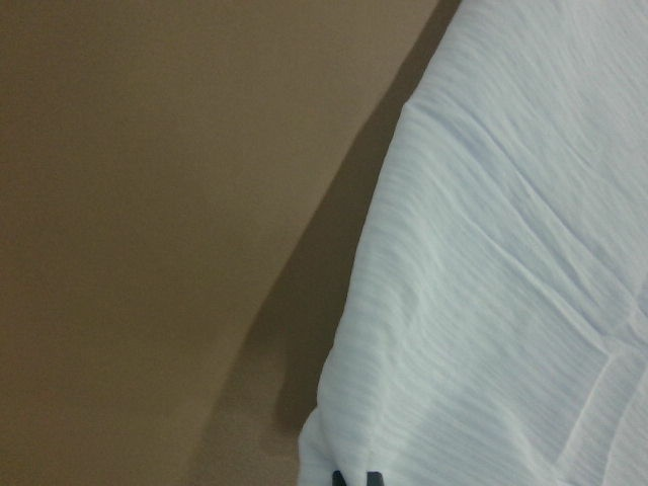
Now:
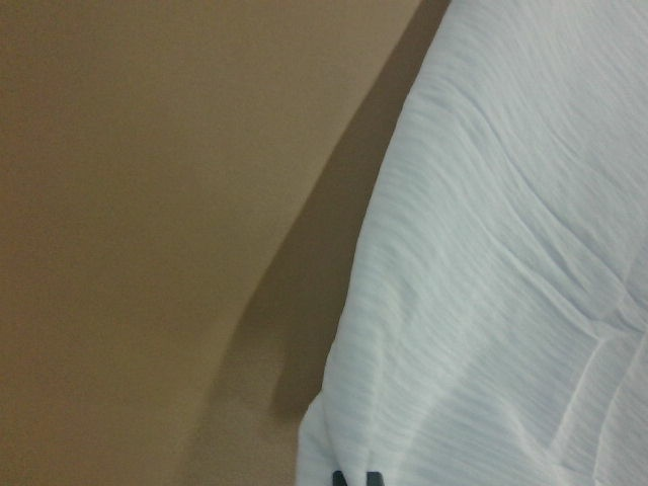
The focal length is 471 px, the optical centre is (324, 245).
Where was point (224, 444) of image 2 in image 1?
[227, 455]
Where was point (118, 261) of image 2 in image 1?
[125, 268]
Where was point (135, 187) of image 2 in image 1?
[142, 194]
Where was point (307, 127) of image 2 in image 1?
[316, 135]
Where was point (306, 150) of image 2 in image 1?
[315, 158]
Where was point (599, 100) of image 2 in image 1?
[613, 112]
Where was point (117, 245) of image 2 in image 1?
[124, 252]
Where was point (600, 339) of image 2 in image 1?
[611, 355]
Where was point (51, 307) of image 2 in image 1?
[56, 313]
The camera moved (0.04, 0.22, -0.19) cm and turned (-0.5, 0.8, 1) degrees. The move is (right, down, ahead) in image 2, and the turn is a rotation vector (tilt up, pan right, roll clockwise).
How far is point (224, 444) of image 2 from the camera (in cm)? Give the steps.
In image 1: (227, 455)
Lens distortion: small
With the camera's turn undone = (227, 455) rotated by (0.5, -0.8, -1) degrees = (224, 452)
Disparity in y = 452 − 444 = 8 px, too small to triangulate
Depth ≈ 17.5 cm
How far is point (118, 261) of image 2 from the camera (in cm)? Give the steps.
In image 1: (125, 268)
Lens distortion: small
With the camera's turn undone = (125, 268) rotated by (0.5, -0.8, -1) degrees = (118, 268)
Disparity in y = 268 − 261 = 7 px, too small to triangulate
Depth ≈ 16.3 cm
